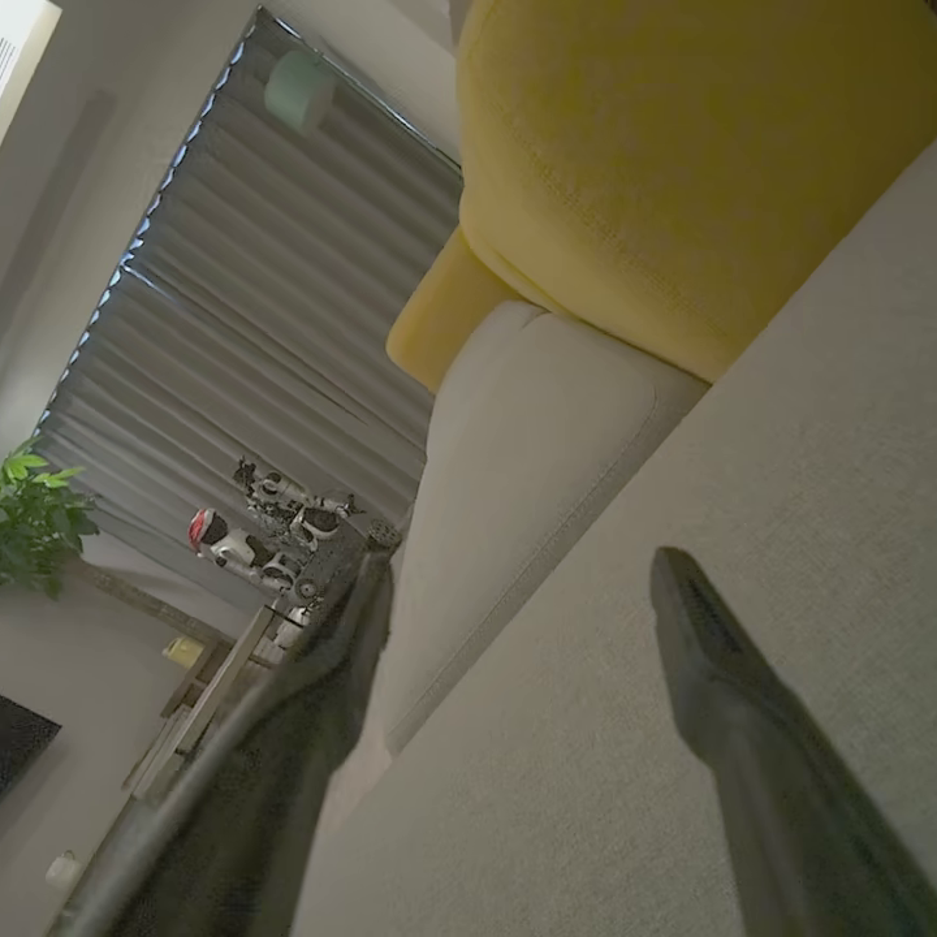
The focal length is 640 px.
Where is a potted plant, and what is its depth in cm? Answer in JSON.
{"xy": [11, 518], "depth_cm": 309.3}
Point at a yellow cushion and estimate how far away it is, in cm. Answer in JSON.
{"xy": [694, 132], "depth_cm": 47.9}
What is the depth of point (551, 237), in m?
0.571
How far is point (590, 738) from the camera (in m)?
0.307
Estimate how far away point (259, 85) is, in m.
3.231
